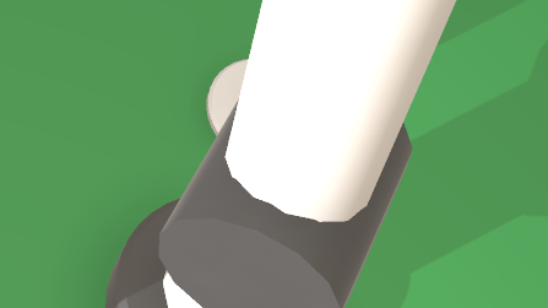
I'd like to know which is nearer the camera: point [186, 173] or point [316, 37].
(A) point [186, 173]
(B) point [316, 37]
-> B
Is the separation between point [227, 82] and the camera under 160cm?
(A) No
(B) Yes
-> B
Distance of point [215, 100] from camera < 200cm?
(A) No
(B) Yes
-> B
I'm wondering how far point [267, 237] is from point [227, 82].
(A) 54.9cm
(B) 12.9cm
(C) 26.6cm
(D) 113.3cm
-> C
